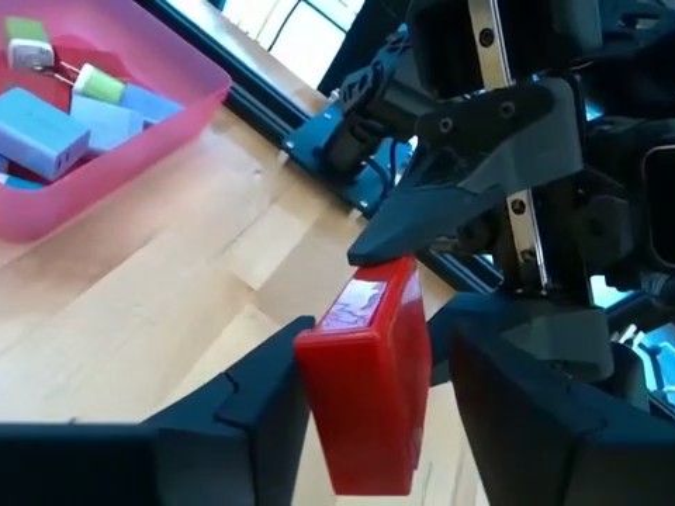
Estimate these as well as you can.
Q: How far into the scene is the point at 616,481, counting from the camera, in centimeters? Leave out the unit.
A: 5.0
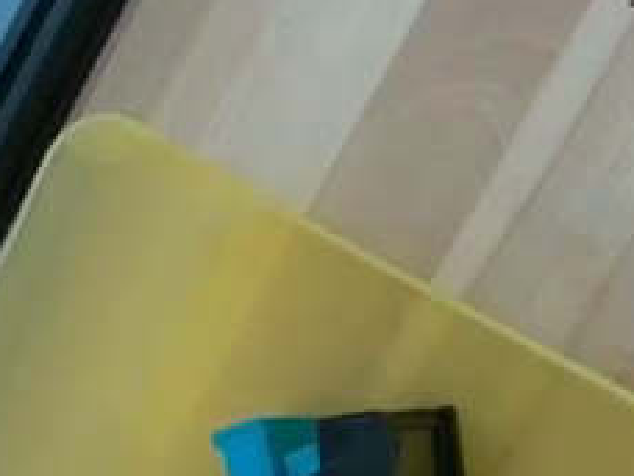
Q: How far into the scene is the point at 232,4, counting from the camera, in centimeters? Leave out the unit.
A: 31.5
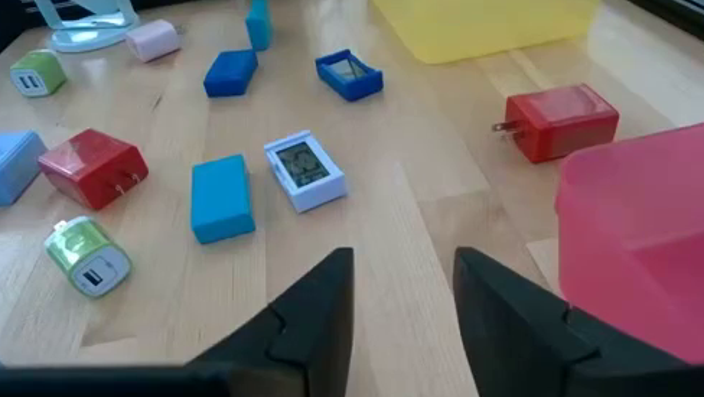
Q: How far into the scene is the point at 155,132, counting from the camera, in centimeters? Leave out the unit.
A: 39.1
